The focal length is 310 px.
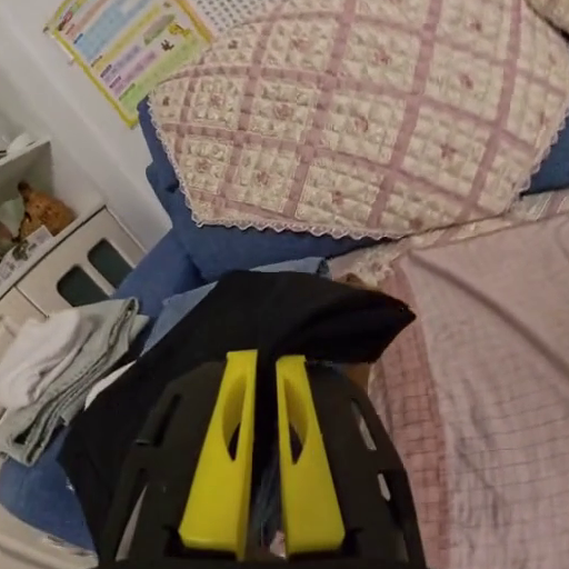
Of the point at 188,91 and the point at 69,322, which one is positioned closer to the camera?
the point at 69,322

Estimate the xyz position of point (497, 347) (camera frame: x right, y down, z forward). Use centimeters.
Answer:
(49.6, 12.0, 62.6)

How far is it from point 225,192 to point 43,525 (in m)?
1.305

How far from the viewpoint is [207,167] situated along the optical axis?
4.157ft

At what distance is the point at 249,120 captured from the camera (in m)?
1.161

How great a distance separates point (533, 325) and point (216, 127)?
1273mm

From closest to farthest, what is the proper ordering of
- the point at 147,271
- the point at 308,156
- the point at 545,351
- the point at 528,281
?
the point at 545,351 < the point at 528,281 < the point at 308,156 < the point at 147,271

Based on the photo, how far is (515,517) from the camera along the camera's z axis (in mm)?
344

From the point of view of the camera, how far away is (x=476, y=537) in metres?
0.354

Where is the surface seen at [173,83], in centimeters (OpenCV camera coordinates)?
(-47.8, -94.7, 126.2)

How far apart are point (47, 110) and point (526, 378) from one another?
2.827 m

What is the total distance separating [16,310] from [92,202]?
1009 mm

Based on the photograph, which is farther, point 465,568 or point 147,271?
point 147,271

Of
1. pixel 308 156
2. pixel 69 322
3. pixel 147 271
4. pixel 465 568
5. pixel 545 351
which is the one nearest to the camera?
pixel 465 568

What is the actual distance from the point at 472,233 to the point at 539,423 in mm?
697

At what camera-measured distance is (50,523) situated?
520mm

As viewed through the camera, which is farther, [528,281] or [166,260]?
[166,260]

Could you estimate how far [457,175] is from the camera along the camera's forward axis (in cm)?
95.6

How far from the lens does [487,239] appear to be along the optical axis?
91.7cm

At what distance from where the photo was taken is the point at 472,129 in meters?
0.891

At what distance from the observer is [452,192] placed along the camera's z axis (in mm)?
985

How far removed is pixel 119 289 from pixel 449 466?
1.395 metres

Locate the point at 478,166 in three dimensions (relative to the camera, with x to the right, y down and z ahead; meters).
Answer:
(0.641, -0.422, 0.922)
